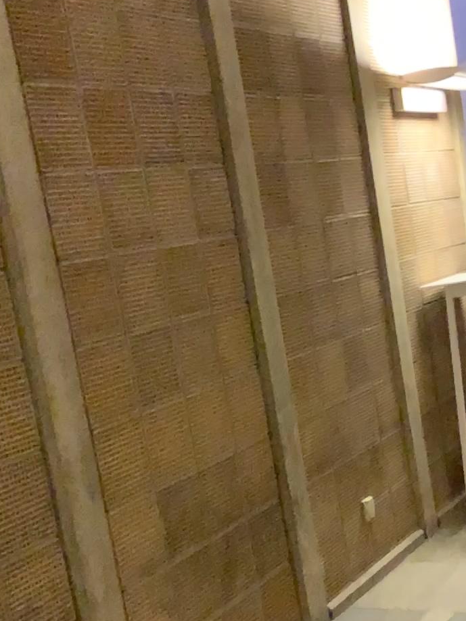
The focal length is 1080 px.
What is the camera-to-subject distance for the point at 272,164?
14.0ft

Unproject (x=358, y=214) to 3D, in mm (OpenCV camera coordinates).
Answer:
(566, -428, 4956)

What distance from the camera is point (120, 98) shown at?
3496mm

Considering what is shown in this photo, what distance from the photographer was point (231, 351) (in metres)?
3.87

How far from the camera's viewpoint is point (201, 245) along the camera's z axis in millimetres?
3797

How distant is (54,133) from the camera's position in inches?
126

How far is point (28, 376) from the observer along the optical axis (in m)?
2.96

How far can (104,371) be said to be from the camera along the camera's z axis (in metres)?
3.26

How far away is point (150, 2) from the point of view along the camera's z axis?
12.1ft

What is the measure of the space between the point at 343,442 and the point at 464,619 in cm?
92

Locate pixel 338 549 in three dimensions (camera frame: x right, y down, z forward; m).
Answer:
(0.43, 0.98, 4.40)

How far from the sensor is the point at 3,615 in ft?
9.06

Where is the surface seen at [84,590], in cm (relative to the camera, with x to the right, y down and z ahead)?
(-43, 80, 304)
